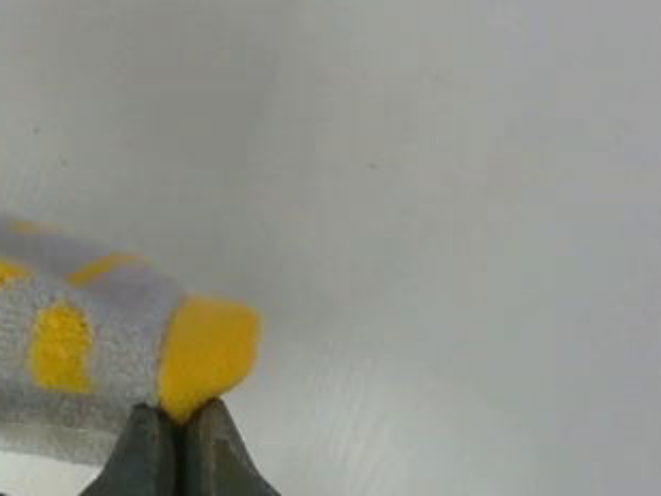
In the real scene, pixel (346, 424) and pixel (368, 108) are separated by 14.8 cm, point to point.
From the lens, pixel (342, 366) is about 44.1 cm away.
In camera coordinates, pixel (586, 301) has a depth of 45.1 cm.
